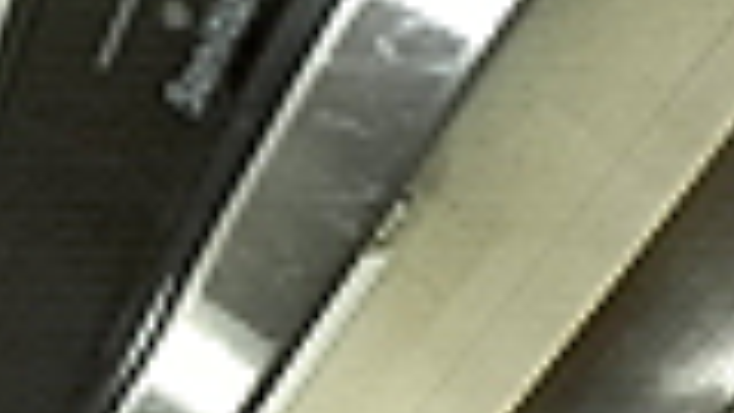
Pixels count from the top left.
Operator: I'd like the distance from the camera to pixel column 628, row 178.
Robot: 78.5cm.
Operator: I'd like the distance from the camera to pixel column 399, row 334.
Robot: 99.3cm.
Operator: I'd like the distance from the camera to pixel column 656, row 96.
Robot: 76.6cm.
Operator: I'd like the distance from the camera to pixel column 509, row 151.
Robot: 87.6cm.
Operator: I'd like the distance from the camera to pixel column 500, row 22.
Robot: 22.5cm.
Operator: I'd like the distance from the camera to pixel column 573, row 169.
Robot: 82.5cm.
